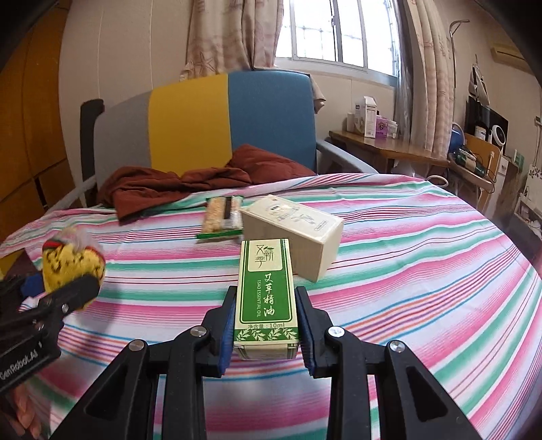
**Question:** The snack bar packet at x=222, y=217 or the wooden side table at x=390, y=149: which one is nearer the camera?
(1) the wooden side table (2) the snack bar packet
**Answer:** (2) the snack bar packet

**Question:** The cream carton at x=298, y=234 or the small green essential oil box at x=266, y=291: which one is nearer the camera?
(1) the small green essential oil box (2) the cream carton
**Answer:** (1) the small green essential oil box

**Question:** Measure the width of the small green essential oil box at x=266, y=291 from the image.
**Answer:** 3.0 cm

